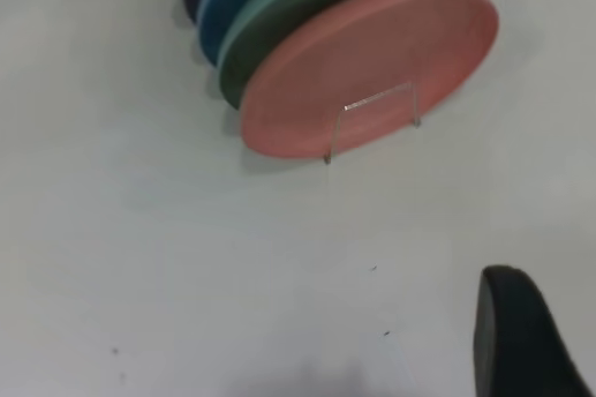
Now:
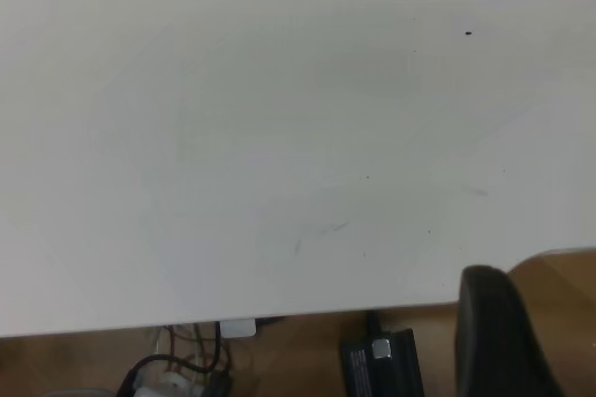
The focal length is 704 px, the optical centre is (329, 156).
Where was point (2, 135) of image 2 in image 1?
out of view
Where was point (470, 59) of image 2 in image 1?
[390, 353]
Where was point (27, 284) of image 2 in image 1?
out of view
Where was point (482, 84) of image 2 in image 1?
[404, 371]
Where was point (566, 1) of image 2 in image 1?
[443, 285]
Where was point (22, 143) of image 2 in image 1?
out of view
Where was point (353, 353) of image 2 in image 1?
out of view
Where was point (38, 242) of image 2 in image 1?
out of view
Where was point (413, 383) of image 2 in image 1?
out of view
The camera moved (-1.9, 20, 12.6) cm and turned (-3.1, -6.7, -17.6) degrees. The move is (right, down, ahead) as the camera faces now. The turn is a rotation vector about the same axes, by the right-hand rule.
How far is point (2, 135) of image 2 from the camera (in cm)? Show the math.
In image 1: out of view, so can't triangulate
Depth ≈ 43.4 cm
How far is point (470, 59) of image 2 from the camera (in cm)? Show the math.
In image 1: (390, 353)
Lens distortion: small
Without the rotation = (390, 353) rotated by (3.1, 6.7, 17.6) degrees = (414, 337)
Disparity in y = 337 - 59 = 278 px
Pixels from centre = 337 - 156 = 181 px
Depth = (focal length × move down - pixels from centre × move ahead) / disparity = (704 × 20 - 181 × 12.6) / 278 = (14080 - 2280.6) / 278 = 11799.4 / 278 = 42.4 cm
